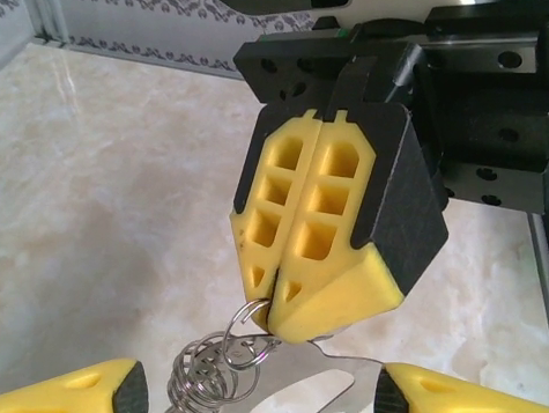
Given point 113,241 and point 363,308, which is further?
point 113,241

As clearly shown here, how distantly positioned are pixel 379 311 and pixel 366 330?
0.912ft

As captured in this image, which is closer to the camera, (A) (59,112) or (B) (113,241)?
(B) (113,241)

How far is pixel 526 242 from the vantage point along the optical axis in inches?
18.81

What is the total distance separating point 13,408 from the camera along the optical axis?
0.069 metres

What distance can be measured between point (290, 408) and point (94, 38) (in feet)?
2.230

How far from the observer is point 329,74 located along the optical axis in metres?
0.148

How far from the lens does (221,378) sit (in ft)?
0.487

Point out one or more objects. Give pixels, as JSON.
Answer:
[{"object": "keyring", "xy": [294, 405]}]

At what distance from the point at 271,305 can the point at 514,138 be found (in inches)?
3.41

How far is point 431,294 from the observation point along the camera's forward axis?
426 millimetres

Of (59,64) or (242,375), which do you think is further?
(59,64)

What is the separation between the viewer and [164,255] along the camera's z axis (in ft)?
1.429

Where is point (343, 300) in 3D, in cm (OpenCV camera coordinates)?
(1.9, 2.6, 12.5)

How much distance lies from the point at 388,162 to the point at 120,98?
1.814 feet

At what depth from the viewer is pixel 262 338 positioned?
14.8 cm

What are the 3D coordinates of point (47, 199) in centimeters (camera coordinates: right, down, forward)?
(-24.1, -0.7, 47.2)

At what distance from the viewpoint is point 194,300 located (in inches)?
15.93
